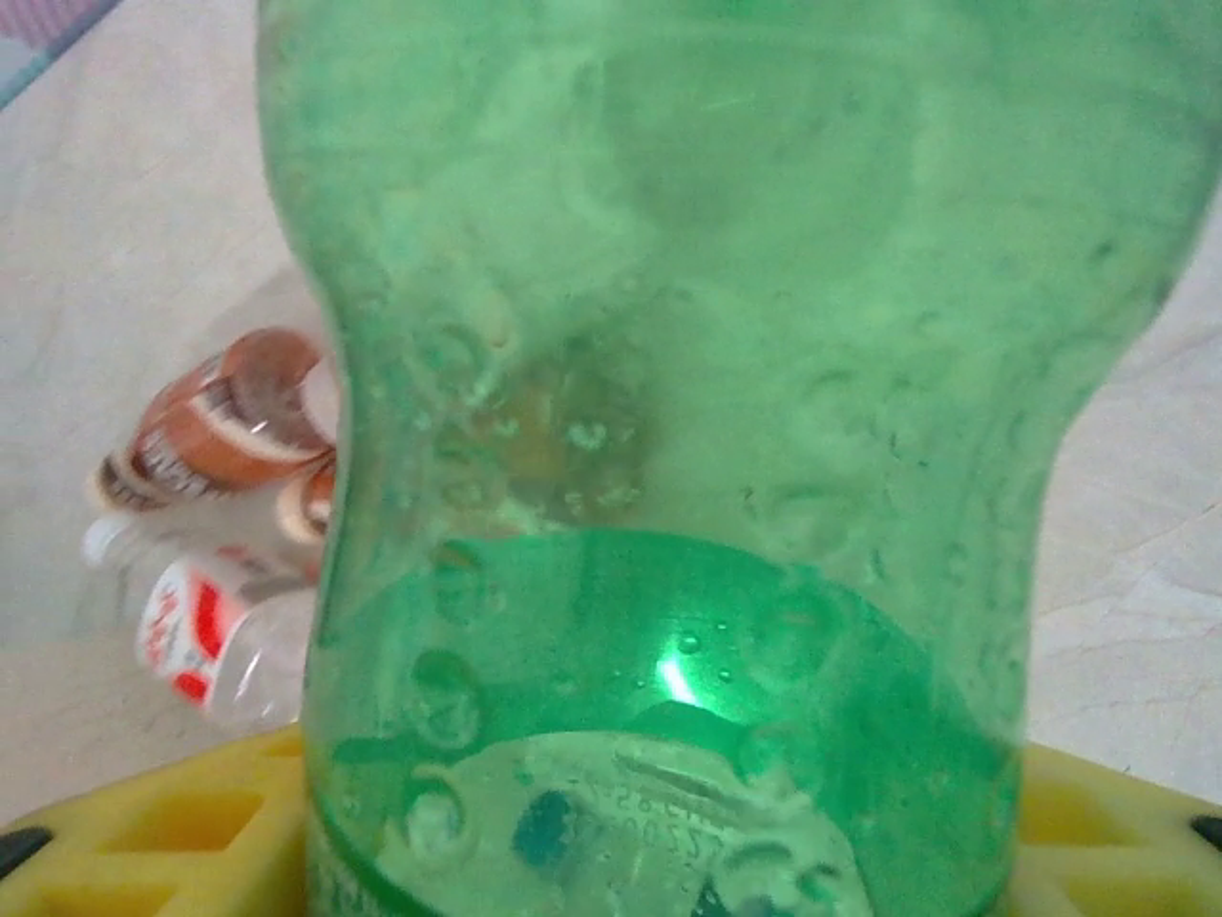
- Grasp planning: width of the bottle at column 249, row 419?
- 2.1 in
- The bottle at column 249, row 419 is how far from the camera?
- 11.5 in
